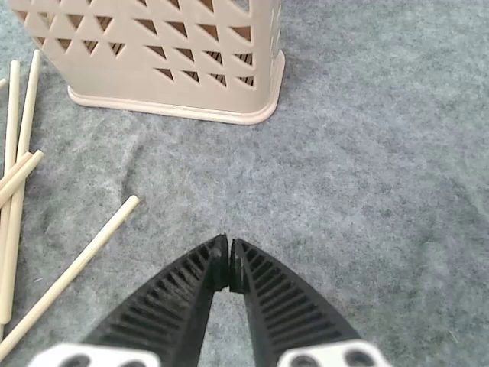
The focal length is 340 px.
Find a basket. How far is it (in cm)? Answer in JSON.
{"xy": [176, 69], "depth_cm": 18.9}
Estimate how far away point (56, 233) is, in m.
0.189
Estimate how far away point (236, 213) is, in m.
0.189
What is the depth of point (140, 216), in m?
0.190
